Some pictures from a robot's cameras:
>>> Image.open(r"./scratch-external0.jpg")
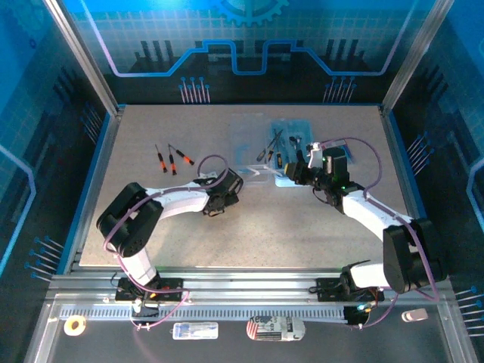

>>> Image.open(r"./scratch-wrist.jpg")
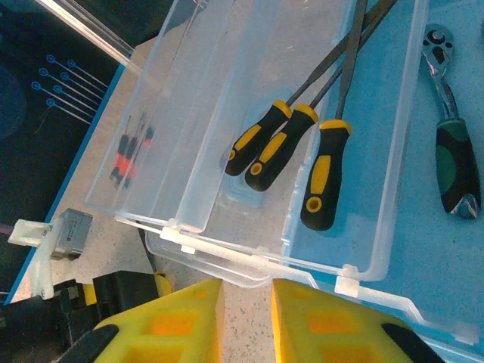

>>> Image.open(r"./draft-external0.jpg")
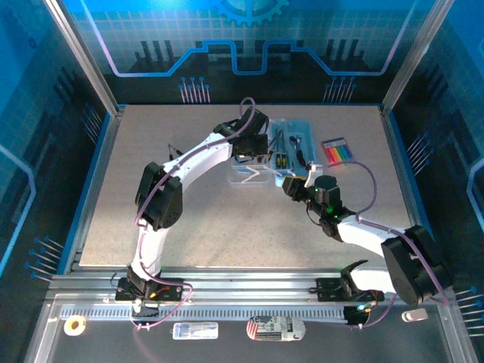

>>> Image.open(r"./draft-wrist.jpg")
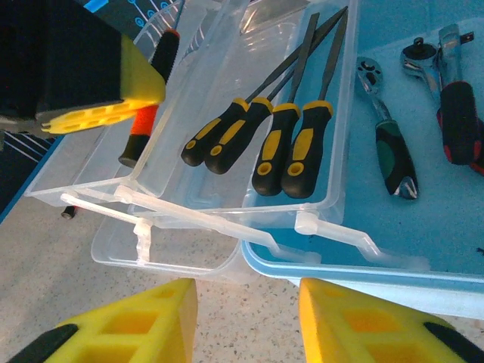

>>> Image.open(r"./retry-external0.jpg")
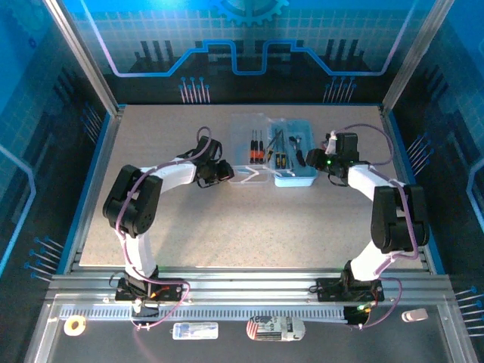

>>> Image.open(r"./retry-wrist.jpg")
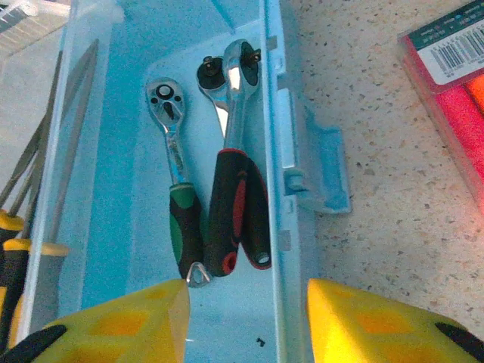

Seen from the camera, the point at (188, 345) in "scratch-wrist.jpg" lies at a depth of 0.057 m.
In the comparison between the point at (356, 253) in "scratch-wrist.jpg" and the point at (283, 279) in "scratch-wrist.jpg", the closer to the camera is the point at (283, 279) in "scratch-wrist.jpg".
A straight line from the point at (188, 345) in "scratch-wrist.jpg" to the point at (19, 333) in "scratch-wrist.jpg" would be 0.229 m long.
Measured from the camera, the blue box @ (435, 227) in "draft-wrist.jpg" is 0.180 m away.
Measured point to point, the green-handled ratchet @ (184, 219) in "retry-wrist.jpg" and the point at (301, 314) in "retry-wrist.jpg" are 0.107 m apart.
